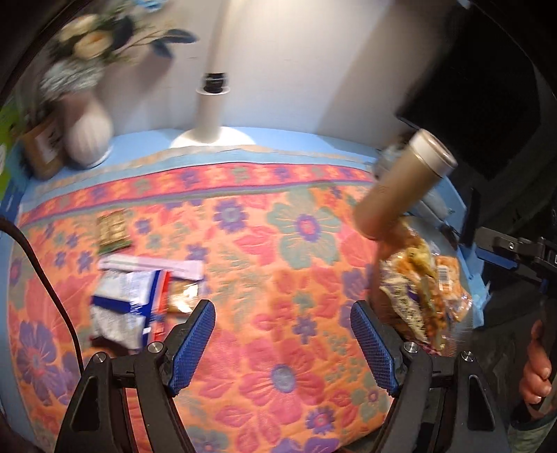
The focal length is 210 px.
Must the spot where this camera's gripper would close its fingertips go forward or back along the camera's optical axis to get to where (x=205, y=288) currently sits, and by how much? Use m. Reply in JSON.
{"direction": "forward", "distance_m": 0.106}

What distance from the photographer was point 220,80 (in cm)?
23.9

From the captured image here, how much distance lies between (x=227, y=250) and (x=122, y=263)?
13.6 centimetres

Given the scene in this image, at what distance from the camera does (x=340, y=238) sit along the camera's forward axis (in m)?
0.327

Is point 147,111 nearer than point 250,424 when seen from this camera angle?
No

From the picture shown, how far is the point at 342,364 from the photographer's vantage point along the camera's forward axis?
0.787ft

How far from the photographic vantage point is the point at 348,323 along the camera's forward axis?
26.8cm

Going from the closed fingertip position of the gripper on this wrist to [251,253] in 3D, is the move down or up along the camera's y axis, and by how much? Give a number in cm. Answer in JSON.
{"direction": "up", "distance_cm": 2.6}

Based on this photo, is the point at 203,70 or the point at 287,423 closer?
the point at 287,423

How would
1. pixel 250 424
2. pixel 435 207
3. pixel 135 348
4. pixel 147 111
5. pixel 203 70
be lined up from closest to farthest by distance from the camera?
pixel 135 348, pixel 250 424, pixel 203 70, pixel 147 111, pixel 435 207

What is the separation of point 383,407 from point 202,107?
527mm

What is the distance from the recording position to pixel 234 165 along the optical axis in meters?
0.303

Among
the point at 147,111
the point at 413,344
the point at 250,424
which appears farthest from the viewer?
the point at 147,111

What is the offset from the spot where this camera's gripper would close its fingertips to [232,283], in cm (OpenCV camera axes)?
(-5.7, 0.9, 11.9)

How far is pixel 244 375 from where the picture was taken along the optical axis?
0.204m

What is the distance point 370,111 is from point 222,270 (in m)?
0.499

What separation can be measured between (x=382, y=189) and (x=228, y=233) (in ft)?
0.754

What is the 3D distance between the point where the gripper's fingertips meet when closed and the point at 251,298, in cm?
12.5

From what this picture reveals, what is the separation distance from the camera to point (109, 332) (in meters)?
0.142

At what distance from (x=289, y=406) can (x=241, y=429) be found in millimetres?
62

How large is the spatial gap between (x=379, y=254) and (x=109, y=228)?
407mm

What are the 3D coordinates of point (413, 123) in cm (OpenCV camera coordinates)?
(28.9, -26.7, 34.2)

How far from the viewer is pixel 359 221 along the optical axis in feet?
1.125

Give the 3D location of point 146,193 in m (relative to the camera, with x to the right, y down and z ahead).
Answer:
(-0.192, -0.076, 0.258)

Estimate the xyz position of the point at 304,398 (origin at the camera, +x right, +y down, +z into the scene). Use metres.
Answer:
(0.028, 0.179, 0.208)

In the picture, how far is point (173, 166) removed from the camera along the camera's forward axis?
274 millimetres

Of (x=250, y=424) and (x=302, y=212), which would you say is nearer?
(x=250, y=424)
